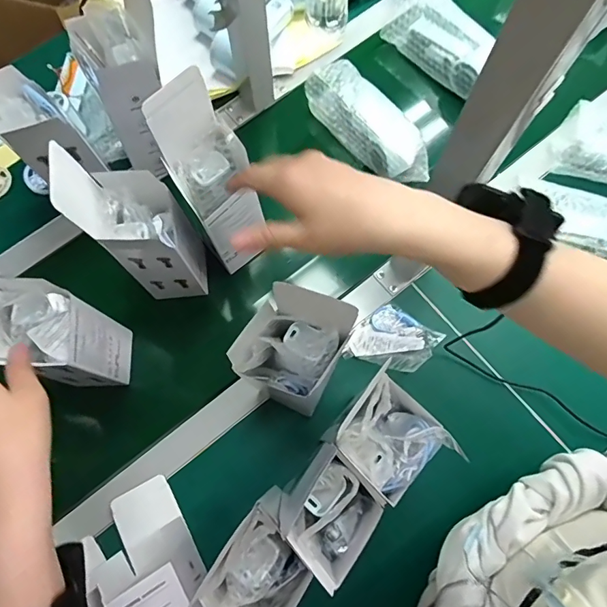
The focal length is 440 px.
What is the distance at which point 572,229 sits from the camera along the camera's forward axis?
1.833 ft

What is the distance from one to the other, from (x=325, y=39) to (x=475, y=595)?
76.5 cm

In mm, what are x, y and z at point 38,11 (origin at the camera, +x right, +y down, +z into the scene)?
(-704, -775, 1146)

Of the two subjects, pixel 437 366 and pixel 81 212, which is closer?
pixel 81 212

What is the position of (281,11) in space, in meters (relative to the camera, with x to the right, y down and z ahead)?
(-0.036, -0.448, 0.679)

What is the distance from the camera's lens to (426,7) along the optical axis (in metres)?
0.639

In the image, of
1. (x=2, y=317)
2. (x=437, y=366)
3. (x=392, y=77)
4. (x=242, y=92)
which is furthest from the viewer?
(x=392, y=77)

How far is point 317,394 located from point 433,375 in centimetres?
15.3

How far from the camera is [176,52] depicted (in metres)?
0.694

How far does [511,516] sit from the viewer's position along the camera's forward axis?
38.9 cm

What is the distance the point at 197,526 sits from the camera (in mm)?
496

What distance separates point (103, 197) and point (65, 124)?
0.376 feet

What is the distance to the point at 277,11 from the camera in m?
0.678

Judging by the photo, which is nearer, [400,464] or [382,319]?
[400,464]

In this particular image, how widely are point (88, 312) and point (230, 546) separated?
27.6 centimetres

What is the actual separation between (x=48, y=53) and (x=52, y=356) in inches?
18.45

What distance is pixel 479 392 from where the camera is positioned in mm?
552

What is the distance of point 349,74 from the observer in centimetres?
62.1

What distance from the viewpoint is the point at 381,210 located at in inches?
10.01

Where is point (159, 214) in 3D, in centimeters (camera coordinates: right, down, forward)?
(-15.6, -9.6, 46.7)

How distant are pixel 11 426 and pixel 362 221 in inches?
9.64

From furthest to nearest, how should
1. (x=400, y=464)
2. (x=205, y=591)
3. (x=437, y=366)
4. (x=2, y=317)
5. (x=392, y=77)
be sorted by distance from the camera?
(x=392, y=77) > (x=437, y=366) > (x=2, y=317) > (x=400, y=464) > (x=205, y=591)

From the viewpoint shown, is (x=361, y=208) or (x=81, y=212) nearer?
(x=361, y=208)
